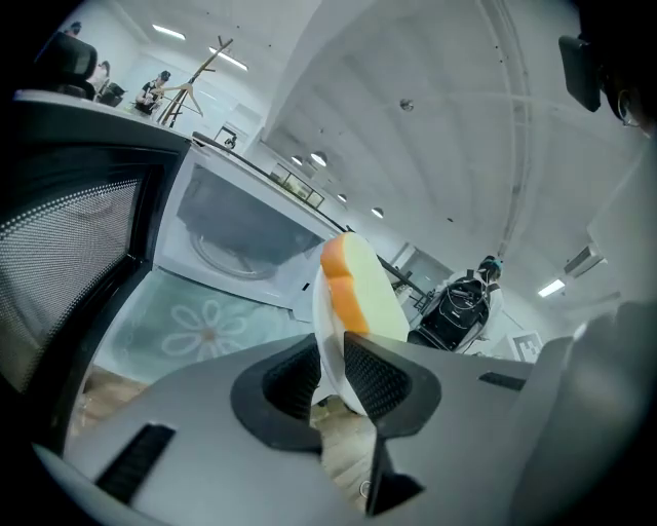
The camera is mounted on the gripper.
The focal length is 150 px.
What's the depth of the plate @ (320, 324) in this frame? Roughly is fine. 0.11 metres.
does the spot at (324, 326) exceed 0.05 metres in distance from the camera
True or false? True.
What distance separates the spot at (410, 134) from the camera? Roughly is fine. 2.37 metres.
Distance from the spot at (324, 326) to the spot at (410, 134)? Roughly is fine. 3.71 metres.
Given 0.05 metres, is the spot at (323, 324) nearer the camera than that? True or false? False.
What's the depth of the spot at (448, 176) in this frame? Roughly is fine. 2.74 metres.
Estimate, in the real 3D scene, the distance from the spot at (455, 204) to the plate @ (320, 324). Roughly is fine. 4.85 metres.
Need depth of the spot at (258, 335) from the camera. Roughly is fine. 0.27 metres.
